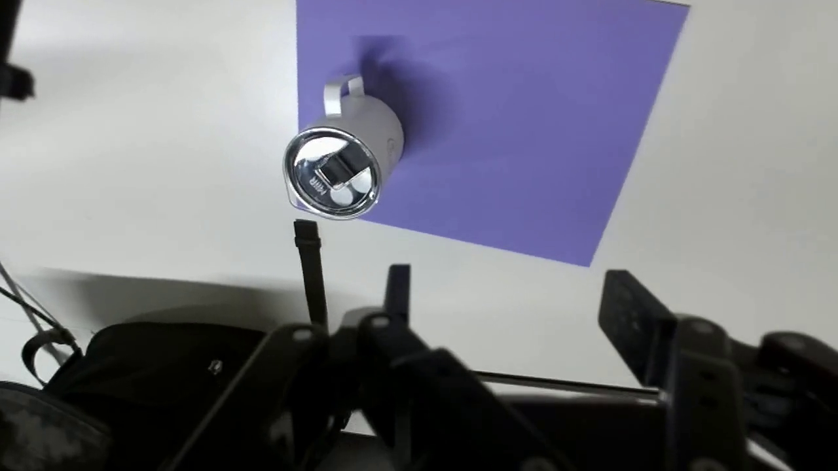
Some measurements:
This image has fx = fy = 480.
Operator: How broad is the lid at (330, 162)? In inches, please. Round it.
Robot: Around 3 inches
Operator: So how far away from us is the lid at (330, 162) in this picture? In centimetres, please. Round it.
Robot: Around 40 centimetres
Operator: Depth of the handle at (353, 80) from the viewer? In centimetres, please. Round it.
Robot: Around 43 centimetres
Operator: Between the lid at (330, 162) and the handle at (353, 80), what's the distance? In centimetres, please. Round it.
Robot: Around 8 centimetres
